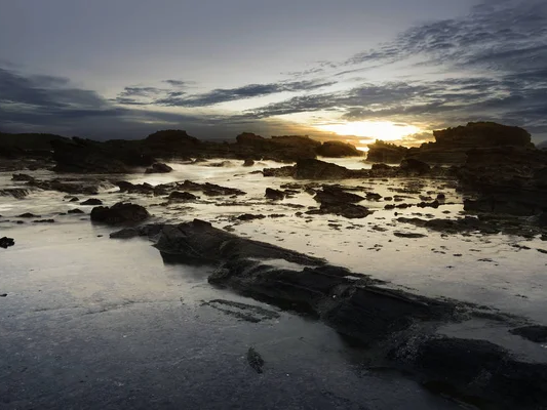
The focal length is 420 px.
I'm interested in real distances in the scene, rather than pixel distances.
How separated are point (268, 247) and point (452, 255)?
6.14 metres

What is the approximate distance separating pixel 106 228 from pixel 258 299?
36.8ft

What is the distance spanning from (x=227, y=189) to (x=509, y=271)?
971 inches

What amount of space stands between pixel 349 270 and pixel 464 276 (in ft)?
10.5

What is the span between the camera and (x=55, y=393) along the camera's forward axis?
6506 mm

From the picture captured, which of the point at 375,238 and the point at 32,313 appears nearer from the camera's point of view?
the point at 32,313

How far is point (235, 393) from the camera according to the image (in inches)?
258

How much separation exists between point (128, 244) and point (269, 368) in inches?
409

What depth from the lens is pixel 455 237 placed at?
54.8 feet

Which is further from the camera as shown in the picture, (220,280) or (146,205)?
(146,205)

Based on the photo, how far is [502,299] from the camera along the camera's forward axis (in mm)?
9824

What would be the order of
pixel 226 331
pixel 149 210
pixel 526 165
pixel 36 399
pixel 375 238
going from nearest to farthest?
pixel 36 399 < pixel 226 331 < pixel 375 238 < pixel 149 210 < pixel 526 165

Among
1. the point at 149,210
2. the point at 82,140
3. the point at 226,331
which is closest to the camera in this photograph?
the point at 226,331

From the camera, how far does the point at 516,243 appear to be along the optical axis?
1573cm

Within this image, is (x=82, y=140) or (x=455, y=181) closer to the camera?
(x=455, y=181)

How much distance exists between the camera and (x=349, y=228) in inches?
736

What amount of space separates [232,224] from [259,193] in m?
14.2

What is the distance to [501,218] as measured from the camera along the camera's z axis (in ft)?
69.8

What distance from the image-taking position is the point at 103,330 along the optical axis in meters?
8.63

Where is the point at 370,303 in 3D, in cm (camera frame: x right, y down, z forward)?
(207, 211, 888)

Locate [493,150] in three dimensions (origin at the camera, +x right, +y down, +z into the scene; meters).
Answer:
(23.91, -5.97, 45.15)

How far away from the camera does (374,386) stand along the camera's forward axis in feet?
22.0

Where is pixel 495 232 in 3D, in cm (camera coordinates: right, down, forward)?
(945, 116, 1767)
